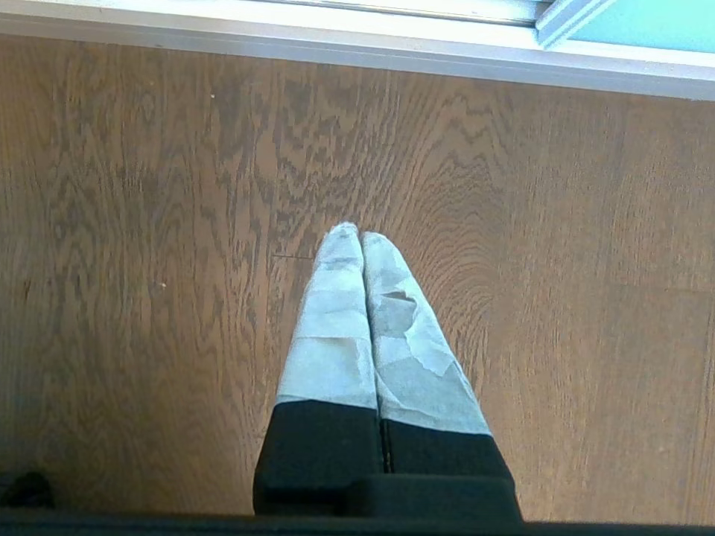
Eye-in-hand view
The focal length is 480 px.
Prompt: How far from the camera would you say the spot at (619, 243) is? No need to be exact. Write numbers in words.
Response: sixty-two centimetres

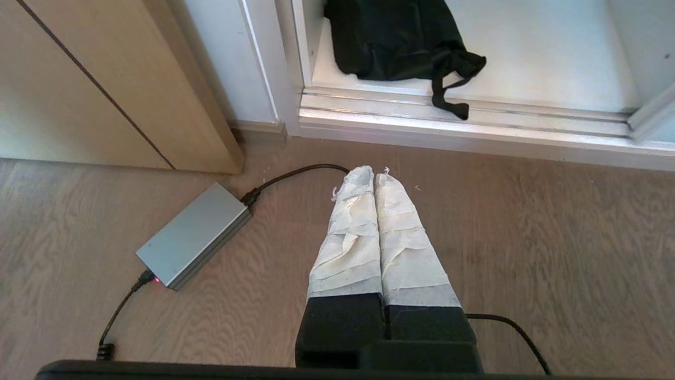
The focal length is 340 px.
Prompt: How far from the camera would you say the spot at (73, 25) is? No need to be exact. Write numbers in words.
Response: forty-three centimetres

